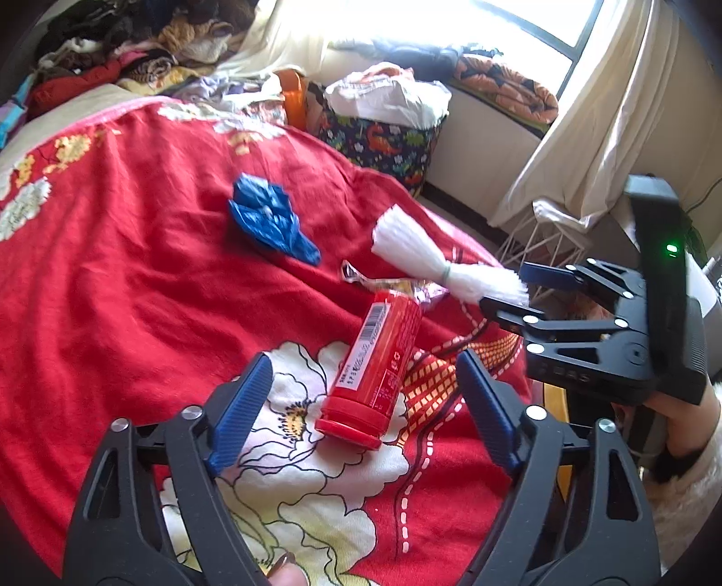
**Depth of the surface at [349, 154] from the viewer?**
1050 mm

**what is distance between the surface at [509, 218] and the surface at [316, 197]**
1183 mm

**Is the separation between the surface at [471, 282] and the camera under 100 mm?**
No

